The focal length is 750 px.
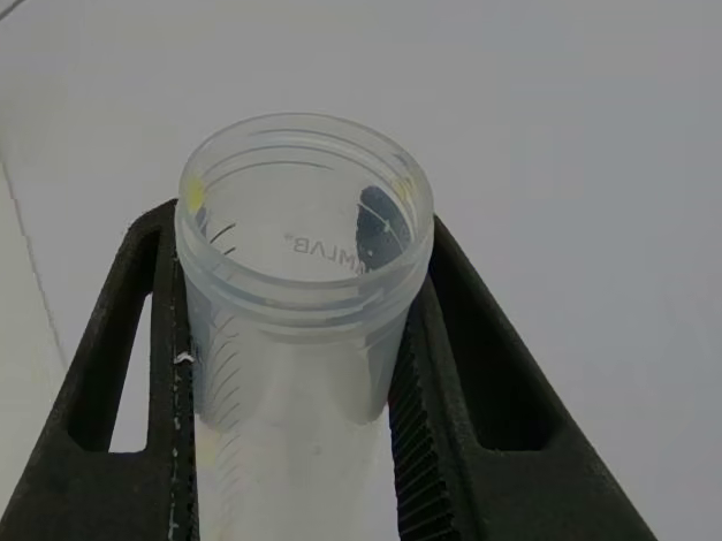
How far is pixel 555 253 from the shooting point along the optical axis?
0.311 metres

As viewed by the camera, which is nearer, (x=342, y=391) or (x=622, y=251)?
(x=342, y=391)

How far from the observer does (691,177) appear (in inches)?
11.57

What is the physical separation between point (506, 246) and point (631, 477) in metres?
0.097

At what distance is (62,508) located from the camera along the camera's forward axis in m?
0.098

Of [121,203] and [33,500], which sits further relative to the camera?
[121,203]

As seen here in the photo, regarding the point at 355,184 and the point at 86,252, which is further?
the point at 86,252

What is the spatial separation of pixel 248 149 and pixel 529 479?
8.6 cm

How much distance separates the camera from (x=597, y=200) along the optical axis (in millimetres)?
305

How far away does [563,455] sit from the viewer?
117 mm

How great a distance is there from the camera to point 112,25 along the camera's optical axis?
0.386 meters

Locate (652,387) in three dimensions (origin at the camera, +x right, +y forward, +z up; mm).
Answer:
(105, 300, -43)

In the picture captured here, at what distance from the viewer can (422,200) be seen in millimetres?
151

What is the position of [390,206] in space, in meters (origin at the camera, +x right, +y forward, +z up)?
(0.005, 0.159, 0.013)

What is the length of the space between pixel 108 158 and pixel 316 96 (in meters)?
0.125

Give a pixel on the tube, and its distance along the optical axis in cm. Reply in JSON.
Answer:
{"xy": [295, 336], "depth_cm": 13.2}

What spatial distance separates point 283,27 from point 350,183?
211 millimetres

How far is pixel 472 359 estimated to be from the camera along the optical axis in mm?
142
